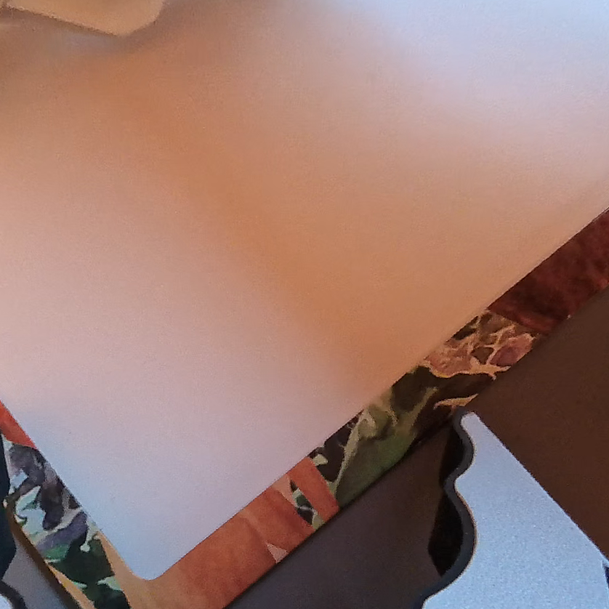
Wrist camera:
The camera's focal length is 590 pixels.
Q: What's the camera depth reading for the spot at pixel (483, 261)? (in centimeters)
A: 17.6 centimeters
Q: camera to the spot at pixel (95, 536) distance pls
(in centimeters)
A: 12.9 centimeters
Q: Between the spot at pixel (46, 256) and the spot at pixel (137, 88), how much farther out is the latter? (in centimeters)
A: 3.0 centimeters
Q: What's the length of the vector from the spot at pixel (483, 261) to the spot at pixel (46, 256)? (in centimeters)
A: 12.1 centimeters
